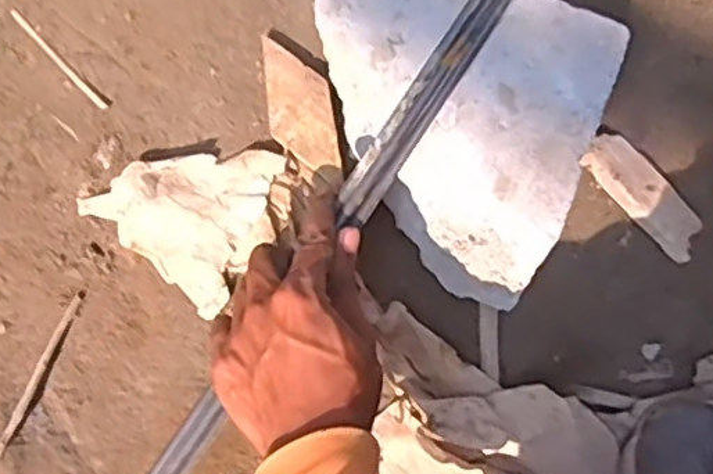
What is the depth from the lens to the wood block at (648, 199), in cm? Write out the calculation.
Edge pixels: (592, 141), (691, 246)
True size across the view ~ 10.0 cm
Size in the image = sqrt((691 - 592)**2 + (246 - 141)**2) = 144 px
Focal length ~ 800 px
Depth = focal length * true size / size in the image = 800 * 10.0 / 144 = 55.6 cm
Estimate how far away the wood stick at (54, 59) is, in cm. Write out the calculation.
Edge pixels: (9, 11), (107, 110)
True size across the view ~ 10.1 cm
Size in the image = sqrt((107 - 9)**2 + (110 - 11)**2) = 139 px
Depth = focal length * true size / size in the image = 800 * 10.1 / 139 = 58.1 cm
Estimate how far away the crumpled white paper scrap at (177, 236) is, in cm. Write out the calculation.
Edge pixels: (77, 200), (215, 318)
True size across the view ~ 12.5 cm
Size in the image = sqrt((215 - 77)**2 + (318 - 200)**2) = 182 px
Depth = focal length * true size / size in the image = 800 * 12.5 / 182 = 54.9 cm
